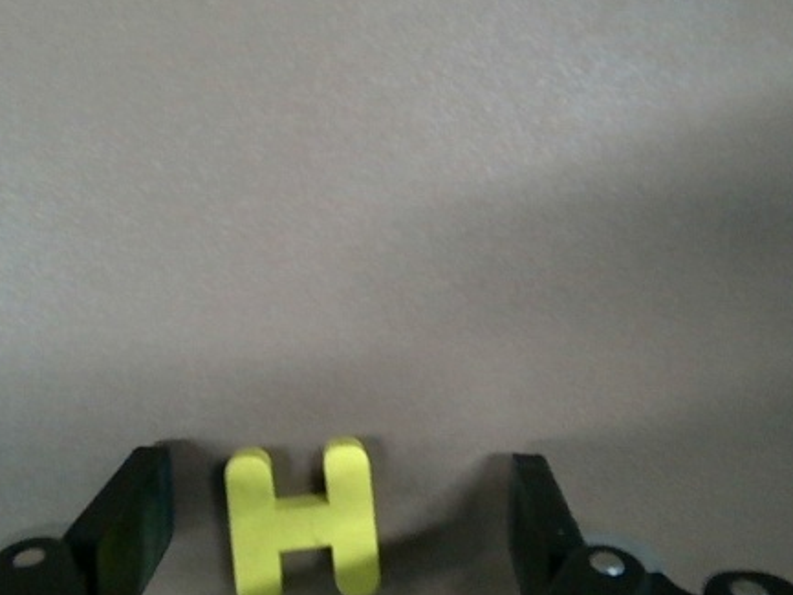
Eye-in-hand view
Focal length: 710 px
am i left of the small yellow letter at (273,526)
no

Guess how far the small yellow letter at (273,526) is from the lens. Use centimeters.
roughly 14 centimetres

